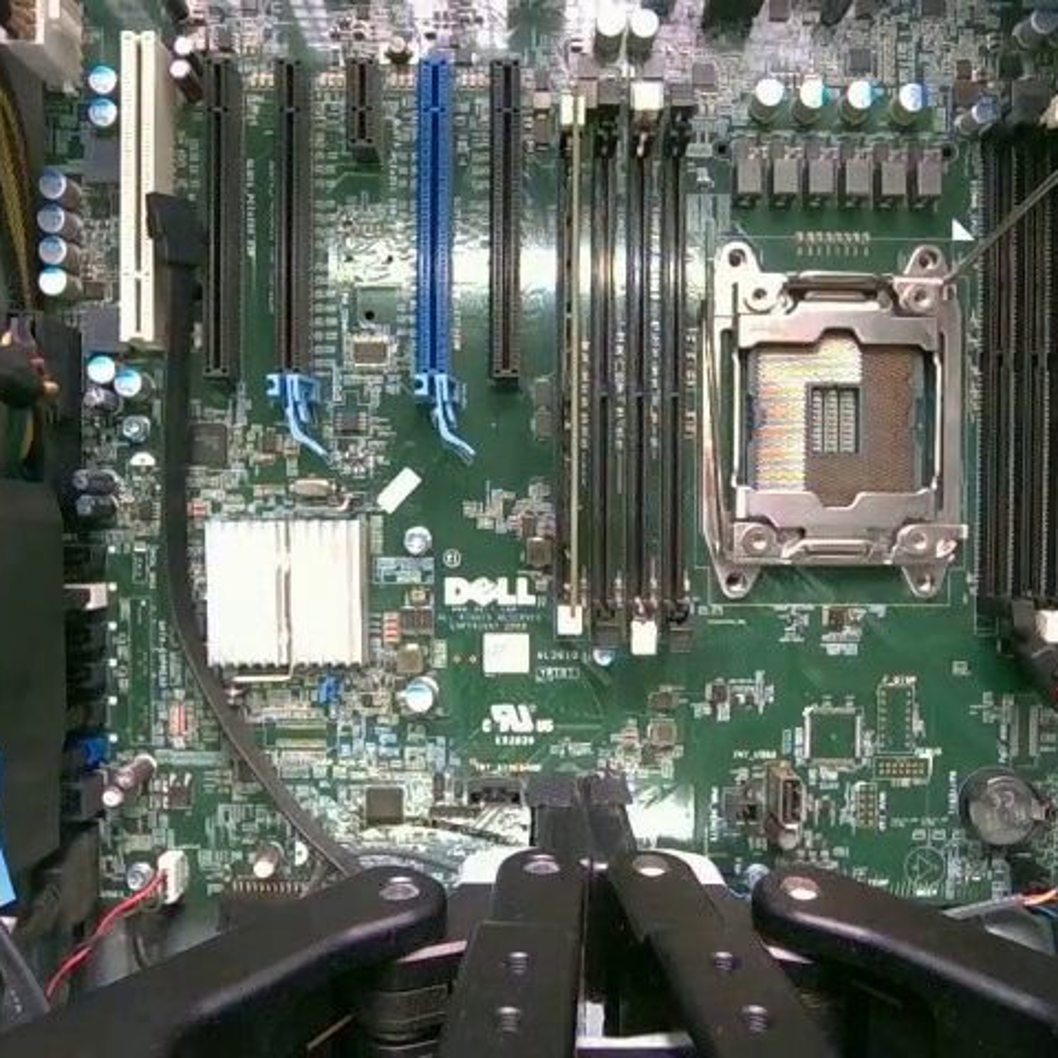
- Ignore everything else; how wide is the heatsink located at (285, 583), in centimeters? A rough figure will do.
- I'd say 4cm.
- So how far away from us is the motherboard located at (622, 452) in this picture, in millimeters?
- Roughly 253mm.
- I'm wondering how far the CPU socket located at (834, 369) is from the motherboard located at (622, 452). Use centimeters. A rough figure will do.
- ~7cm
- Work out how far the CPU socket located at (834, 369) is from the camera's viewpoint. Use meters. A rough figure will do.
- That's 0.25m.
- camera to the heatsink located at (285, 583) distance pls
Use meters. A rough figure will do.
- 0.25m or so.
